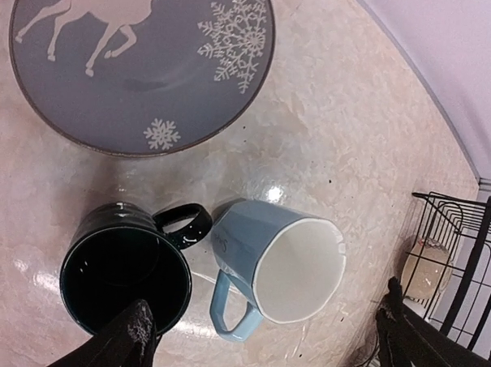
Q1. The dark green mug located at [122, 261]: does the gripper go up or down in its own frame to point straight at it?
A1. Move the gripper down.

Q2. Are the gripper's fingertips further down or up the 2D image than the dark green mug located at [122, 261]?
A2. In the 2D image, the gripper's fingertips appear further down.

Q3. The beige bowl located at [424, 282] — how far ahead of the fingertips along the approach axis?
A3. 8.2 in more.

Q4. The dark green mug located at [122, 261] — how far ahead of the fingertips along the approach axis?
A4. 4.2 in more.

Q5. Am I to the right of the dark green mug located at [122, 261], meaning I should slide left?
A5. Yes

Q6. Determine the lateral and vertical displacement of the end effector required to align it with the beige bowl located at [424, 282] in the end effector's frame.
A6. Shift 10.5 in right and 9.6 in down.

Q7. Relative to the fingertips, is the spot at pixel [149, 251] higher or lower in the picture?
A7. The spot at pixel [149, 251] is higher in the picture.

